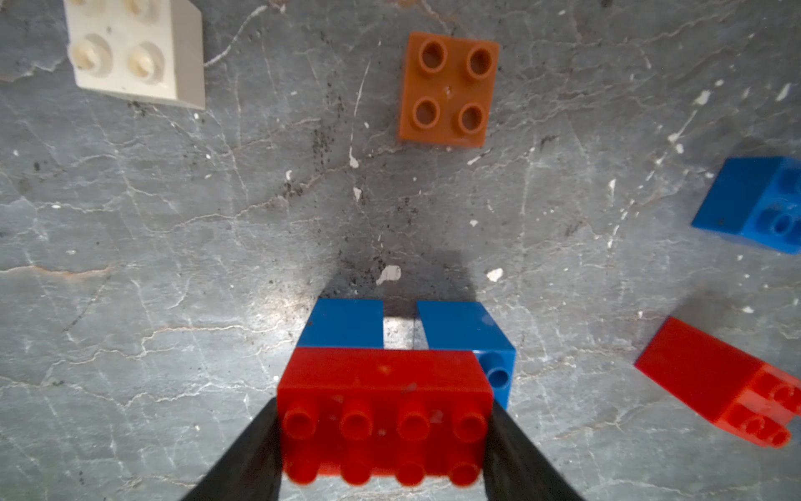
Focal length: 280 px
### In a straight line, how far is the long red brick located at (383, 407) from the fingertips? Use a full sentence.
Measured from the fingertips, the long red brick located at (383, 407) is 1.5 centimeters away.

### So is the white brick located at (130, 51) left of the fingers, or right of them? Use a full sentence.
To center on the white brick located at (130, 51), the arm must translate left.

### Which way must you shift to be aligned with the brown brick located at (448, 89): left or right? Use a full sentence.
To center on the brown brick located at (448, 89), the arm must translate right.

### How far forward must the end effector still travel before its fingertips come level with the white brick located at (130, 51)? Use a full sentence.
The axial distance from the jaws to the white brick located at (130, 51) is 4.4 centimeters.

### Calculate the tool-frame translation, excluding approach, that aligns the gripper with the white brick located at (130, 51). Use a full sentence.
Aligning the claw with the white brick located at (130, 51) in the gripper frame takes 8.3 centimeters left and 10.1 centimeters up.

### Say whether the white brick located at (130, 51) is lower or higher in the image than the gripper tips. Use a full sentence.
In the image, the white brick located at (130, 51) appears higher than the gripper tips.

